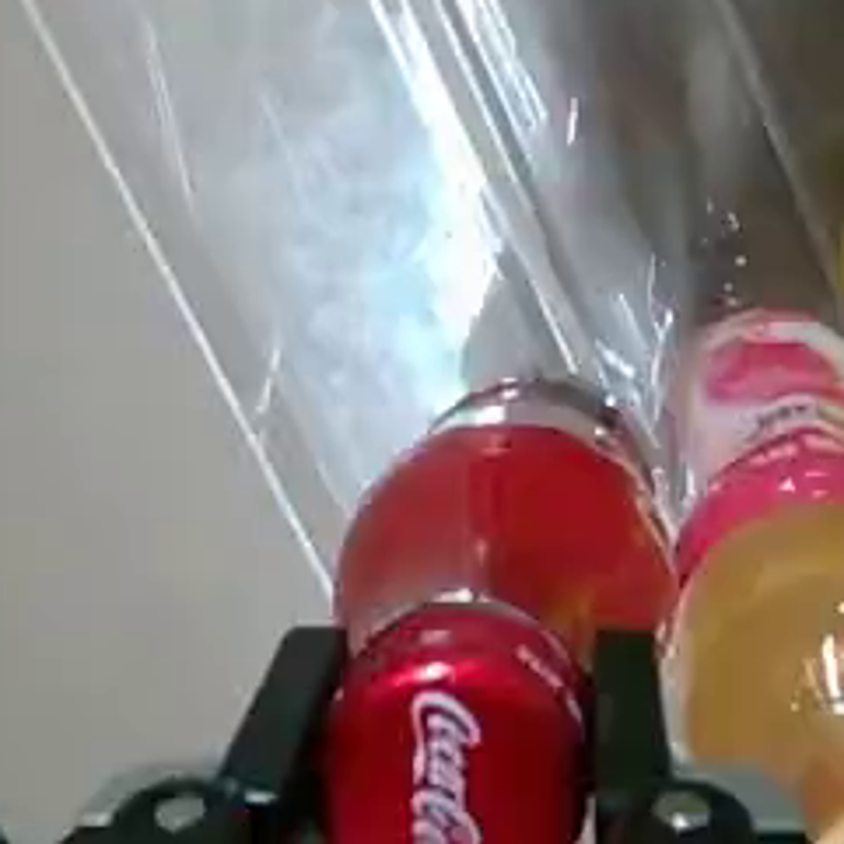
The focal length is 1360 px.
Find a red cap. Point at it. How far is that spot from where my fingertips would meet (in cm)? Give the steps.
Where the fingertips would meet: at (473, 698), depth ≈ 15.6 cm
Red cap: at (457, 726), depth ≈ 12.1 cm
Ahead = object depth − fingertip depth = 12.1 − 15.6 = -3.5 cm
Right of the fingertips ≈ 0.0 cm
Down from the fingertips ≈ -0.9 cm
Total distance = √(ahead² + right² + down²) = √((-3.5)² + 0.0² + (-0.9)²) = 3.6 cm
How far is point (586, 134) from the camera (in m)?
0.48
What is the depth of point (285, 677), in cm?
13.5
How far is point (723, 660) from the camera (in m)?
0.27
